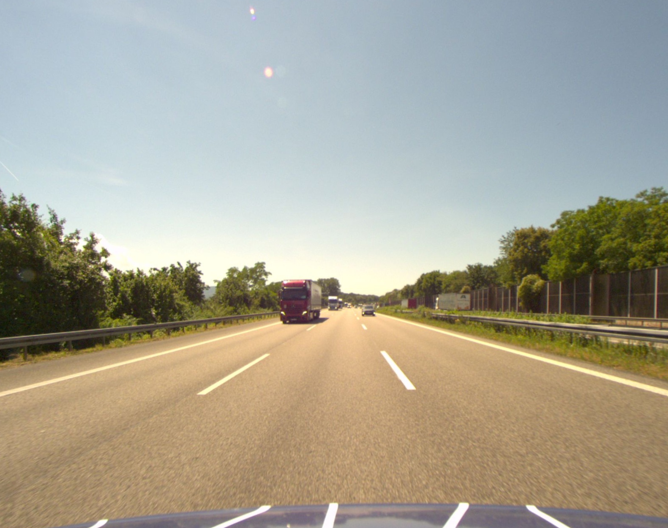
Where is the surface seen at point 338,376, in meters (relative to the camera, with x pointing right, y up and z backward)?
(0.09, -2.63, -8.64)

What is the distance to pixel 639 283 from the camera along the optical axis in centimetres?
3735

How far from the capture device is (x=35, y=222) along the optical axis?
615 inches

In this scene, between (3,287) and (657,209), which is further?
(657,209)

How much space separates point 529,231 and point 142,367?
2567 inches

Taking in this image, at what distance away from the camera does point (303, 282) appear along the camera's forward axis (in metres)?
34.1

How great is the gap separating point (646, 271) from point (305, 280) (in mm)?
32111

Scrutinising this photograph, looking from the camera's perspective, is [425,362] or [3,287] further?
[3,287]

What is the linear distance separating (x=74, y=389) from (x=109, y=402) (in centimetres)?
195

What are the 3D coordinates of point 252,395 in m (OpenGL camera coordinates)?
(-1.57, -2.51, -7.08)

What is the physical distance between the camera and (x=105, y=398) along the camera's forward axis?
704 cm

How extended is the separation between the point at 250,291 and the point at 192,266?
23.7m

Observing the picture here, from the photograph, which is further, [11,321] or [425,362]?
[11,321]

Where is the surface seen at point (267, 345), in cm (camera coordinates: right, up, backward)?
(-286, -350, -1602)

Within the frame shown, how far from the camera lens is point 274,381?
329 inches

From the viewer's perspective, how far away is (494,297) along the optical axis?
75.2 m

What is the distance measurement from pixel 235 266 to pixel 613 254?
54.1 m

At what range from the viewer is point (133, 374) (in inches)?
379

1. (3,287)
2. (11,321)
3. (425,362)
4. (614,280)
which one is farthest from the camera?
(614,280)

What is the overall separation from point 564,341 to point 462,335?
643 cm

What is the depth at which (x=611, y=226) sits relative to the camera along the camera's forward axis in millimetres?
48304

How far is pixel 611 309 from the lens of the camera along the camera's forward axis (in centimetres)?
4181

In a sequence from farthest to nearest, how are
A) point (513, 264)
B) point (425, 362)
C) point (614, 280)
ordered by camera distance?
1. point (513, 264)
2. point (614, 280)
3. point (425, 362)
